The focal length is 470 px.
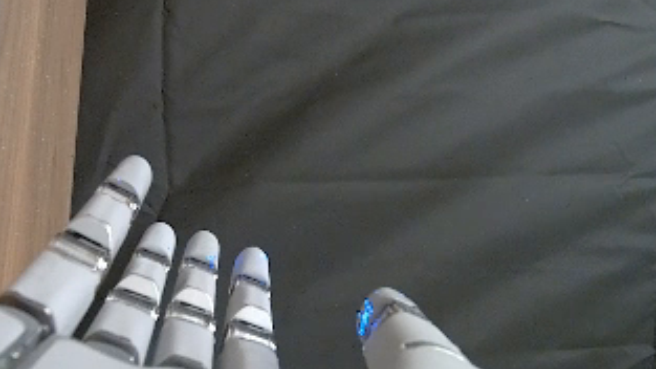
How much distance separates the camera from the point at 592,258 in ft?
2.452

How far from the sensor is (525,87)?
2.387 feet

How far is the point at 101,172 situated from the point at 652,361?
81.3cm

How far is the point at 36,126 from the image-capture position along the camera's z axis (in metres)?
0.337

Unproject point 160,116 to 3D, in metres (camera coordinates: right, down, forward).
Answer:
(-0.202, -0.076, 0.544)

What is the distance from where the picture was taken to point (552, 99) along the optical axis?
74.2 centimetres

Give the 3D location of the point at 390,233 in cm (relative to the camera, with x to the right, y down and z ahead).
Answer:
(7.6, 6.3, 64.1)

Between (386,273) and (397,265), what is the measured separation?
0.018 metres

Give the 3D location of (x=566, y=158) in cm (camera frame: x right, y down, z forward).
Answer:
(31.7, -2.5, 74.4)

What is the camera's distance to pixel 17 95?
0.292m

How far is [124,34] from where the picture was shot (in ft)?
1.762

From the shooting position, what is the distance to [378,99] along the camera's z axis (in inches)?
25.54

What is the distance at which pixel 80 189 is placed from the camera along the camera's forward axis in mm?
501

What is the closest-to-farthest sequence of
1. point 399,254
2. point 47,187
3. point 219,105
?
point 47,187
point 219,105
point 399,254

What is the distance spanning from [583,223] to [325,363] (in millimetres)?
413

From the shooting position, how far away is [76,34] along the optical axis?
1.513ft

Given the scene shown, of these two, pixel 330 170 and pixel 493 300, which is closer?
pixel 330 170

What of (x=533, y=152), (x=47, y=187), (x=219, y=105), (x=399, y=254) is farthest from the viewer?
(x=533, y=152)

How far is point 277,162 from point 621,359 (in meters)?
0.568

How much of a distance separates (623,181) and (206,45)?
610 mm

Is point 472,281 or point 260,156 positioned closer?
point 260,156

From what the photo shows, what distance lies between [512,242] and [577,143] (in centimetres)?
15.9
